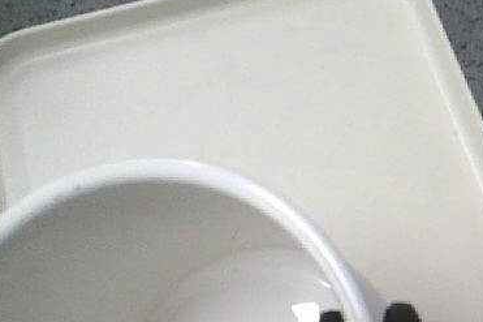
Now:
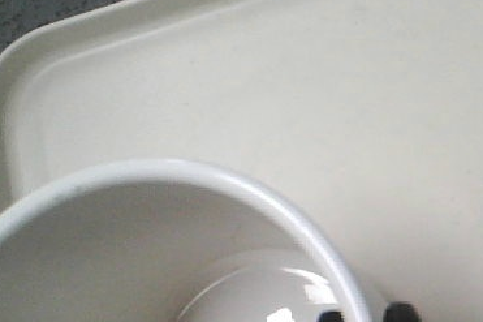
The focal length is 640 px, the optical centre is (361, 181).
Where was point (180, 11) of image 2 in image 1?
[141, 23]
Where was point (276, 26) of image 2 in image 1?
[222, 39]
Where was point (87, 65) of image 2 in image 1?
[58, 65]
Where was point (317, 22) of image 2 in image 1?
[255, 38]
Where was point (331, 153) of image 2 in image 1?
[267, 140]
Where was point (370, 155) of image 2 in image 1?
[298, 143]
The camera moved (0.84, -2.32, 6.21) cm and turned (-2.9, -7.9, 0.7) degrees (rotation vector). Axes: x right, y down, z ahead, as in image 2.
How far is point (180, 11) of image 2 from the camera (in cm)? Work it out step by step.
In image 1: (141, 23)
Lens distortion: small
Without the rotation = (141, 23) rotated by (2.9, 7.9, -0.7) degrees = (232, -3)
Shift in x = 232 - 180 = 52 px
Pixels from centre = 232 - 361 = -129 px
Depth = (focal length * move right - pixels from centre * move ahead) / shift = (640 * 0.84 - (-129) * 6.21) / 52 = (537.6 - (-801.09)) / 52 = 1338.69 / 52 = 25.7 cm
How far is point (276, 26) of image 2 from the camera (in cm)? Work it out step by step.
In image 1: (222, 39)
Lens distortion: small
Without the rotation = (222, 39) rotated by (2.9, 7.9, -0.7) degrees = (309, 9)
Shift in x = 309 - 276 = 33 px
Pixels from centre = 309 - 361 = -52 px
Depth = (focal length * move right - pixels from centre * move ahead) / shift = (640 * 0.84 - (-52) * 6.21) / 33 = (537.6 - (-322.92)) / 33 = 860.52 / 33 = 26.1 cm
